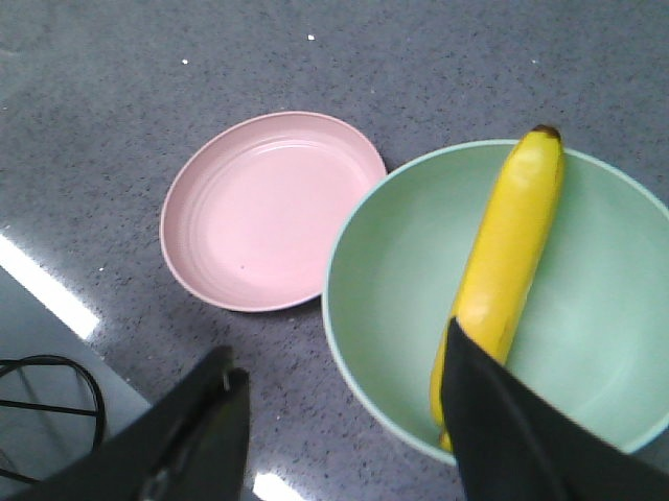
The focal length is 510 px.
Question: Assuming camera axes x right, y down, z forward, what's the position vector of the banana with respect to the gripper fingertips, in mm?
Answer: (102, -37, 180)

